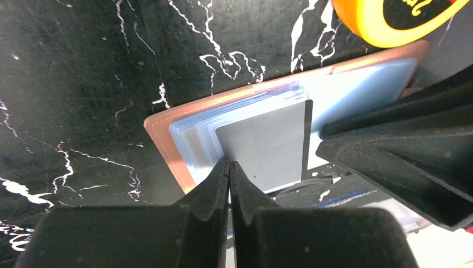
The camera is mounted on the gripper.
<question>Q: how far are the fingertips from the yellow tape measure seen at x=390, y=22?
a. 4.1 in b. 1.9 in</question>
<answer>a</answer>
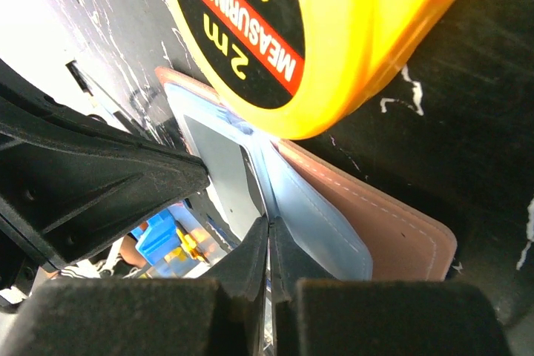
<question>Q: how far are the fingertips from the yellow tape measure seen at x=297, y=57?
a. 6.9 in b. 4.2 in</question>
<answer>b</answer>
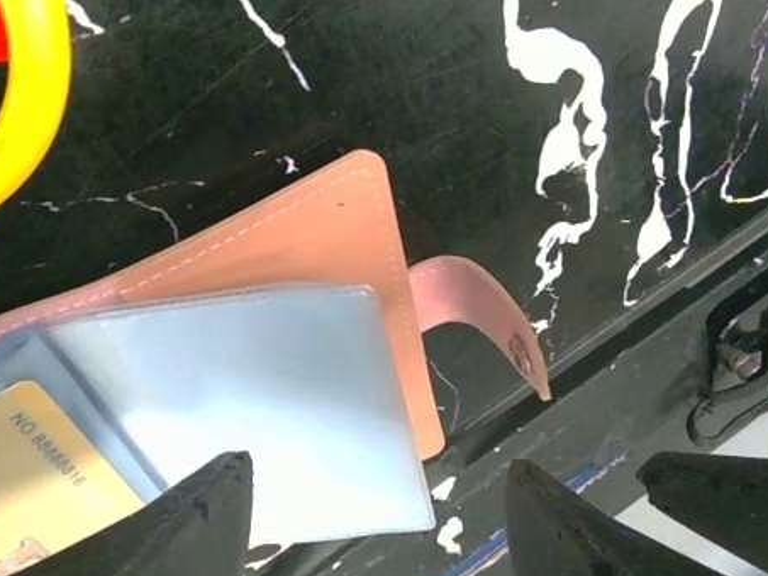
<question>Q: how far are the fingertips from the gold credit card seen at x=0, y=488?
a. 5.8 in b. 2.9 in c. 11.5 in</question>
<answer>b</answer>
